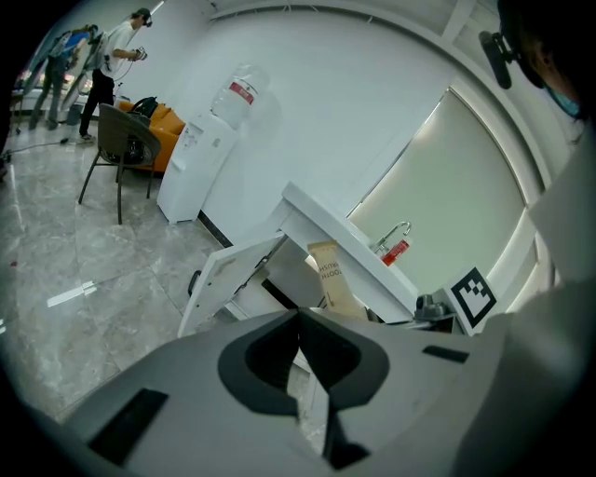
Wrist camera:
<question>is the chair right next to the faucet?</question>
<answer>no, it's across the room</answer>
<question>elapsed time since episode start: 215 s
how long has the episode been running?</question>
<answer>215 s</answer>
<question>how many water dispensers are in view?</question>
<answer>just one</answer>
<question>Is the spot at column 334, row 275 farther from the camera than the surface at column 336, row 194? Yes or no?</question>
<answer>No.</answer>
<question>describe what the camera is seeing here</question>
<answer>A gripper faces a white sink cabinet with its door open and a tan packet just ahead of the jaws, with a water dispenser, chairs and people further back in a tiled room.</answer>
